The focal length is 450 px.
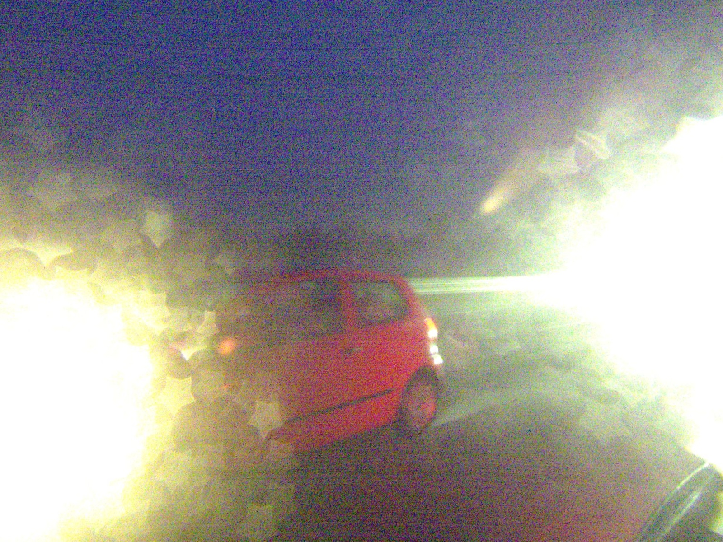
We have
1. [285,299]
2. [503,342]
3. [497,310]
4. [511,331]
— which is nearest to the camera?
[285,299]

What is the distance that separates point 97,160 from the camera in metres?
6.49

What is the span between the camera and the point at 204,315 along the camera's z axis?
3.93 m

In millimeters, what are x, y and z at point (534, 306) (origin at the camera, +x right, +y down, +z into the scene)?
(6828, 1346, 18463)

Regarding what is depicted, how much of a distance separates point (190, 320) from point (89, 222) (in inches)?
157

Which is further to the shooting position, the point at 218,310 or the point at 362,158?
the point at 218,310

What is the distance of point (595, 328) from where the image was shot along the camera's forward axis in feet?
38.3

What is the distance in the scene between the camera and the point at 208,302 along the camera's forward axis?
407cm

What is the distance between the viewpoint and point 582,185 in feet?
8.40

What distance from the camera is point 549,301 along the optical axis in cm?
2131

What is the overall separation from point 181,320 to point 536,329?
963cm

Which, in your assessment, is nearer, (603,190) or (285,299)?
(603,190)

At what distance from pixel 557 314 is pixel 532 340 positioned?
6101 millimetres

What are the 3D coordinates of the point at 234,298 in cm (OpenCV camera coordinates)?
(-119, 24, 409)

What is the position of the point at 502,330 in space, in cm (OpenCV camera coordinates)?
(335, 137, 1104)

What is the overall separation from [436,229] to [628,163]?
69.3 inches

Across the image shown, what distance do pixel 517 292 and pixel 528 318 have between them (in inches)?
492

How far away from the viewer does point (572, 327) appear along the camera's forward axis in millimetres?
11959

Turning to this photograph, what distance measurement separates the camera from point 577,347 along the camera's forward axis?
8980 mm

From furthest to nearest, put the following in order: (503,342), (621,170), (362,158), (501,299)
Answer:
1. (501,299)
2. (503,342)
3. (621,170)
4. (362,158)

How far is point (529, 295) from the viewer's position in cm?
2585

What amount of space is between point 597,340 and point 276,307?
842 cm

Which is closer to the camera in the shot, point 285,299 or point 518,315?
point 285,299
